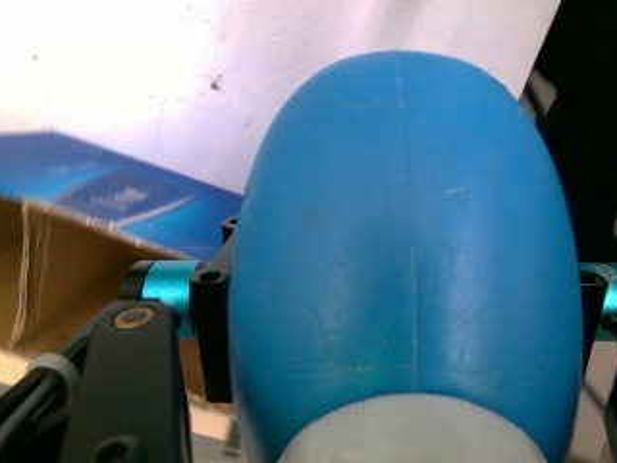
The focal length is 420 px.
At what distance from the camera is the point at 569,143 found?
17.02 inches

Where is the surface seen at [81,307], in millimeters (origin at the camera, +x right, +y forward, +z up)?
(-171, 331, -58)

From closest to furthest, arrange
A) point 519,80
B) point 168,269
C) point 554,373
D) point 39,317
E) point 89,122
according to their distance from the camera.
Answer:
point 554,373, point 168,269, point 39,317, point 519,80, point 89,122

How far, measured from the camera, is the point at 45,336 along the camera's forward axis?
0.956ft

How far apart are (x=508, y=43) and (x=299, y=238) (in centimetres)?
36.4

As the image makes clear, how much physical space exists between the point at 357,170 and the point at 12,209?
396 millimetres

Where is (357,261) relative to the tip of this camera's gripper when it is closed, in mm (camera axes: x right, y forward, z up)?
(-11, -44, 3)

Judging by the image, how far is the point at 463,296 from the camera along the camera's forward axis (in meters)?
0.06

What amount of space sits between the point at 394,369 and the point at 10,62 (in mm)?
448

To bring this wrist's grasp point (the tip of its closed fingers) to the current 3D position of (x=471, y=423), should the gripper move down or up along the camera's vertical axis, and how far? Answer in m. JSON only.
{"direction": "down", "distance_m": 0.019}

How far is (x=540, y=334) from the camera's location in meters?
0.07

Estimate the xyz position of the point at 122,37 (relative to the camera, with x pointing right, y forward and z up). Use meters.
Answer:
(-0.157, 0.368, 0.165)

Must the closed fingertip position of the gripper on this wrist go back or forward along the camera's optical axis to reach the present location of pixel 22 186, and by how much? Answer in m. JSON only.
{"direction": "forward", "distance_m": 0.146}

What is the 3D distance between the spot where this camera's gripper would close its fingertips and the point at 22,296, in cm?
25.3

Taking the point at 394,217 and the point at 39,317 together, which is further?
the point at 39,317

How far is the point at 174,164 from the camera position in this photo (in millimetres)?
396

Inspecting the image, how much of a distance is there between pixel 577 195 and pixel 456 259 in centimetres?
46.2

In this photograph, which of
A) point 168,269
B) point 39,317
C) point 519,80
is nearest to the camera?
point 168,269

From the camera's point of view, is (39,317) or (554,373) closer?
(554,373)

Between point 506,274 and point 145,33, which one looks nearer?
point 506,274

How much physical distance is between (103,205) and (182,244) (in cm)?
5.9

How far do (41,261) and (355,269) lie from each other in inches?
10.81

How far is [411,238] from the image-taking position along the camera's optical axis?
6.7cm

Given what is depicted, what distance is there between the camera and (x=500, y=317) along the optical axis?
2.52 inches

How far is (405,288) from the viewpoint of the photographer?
6.6 centimetres

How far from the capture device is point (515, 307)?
2.54 inches

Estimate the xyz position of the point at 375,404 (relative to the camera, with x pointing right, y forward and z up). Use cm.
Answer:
(1.0, 6.0, -2.5)
